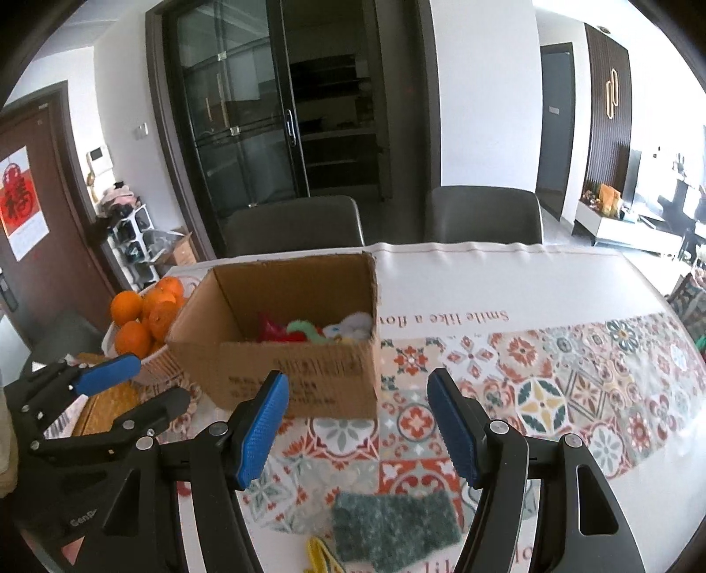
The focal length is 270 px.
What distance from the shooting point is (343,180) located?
3.051 metres

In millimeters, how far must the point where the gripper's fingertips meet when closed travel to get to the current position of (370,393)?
152

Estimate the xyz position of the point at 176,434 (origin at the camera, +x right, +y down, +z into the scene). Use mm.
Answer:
(-272, 197, 308)

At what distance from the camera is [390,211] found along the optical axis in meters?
1.655

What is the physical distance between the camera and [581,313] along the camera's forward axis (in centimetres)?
40.3

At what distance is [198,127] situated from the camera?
1.159 metres

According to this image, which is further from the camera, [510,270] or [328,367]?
[510,270]

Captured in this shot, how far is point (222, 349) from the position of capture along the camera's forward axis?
23.7cm

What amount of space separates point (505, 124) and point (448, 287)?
1.183 meters

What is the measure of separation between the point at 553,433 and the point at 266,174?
1.657m

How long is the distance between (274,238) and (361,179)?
2.720m

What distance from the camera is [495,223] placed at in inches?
25.80

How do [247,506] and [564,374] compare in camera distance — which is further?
[564,374]

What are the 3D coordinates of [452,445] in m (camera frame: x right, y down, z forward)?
(0.033, 0.049, 0.081)

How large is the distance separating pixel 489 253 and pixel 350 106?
9.914ft

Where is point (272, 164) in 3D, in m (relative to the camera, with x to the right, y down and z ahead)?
(-0.484, -0.795, 1.350)

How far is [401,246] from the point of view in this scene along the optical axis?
631 millimetres

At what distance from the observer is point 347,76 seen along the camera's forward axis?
7.626 ft

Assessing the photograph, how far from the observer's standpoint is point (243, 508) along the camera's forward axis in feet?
0.766

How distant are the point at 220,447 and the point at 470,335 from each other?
40.7cm

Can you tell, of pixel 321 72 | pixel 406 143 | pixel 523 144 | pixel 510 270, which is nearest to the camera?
pixel 510 270

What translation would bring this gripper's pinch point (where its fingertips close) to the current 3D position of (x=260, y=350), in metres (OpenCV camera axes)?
(-0.088, 0.006, 0.104)

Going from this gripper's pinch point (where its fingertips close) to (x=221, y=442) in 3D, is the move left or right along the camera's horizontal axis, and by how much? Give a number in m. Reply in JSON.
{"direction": "left", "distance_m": 0.042}

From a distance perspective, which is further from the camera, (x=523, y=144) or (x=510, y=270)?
(x=523, y=144)

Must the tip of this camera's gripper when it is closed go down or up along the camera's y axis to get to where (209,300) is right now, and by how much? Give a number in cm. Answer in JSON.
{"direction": "up", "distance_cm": 4.1}

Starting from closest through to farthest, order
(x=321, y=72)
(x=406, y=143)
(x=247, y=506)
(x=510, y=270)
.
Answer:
(x=247, y=506), (x=510, y=270), (x=406, y=143), (x=321, y=72)

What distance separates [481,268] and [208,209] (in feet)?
5.493
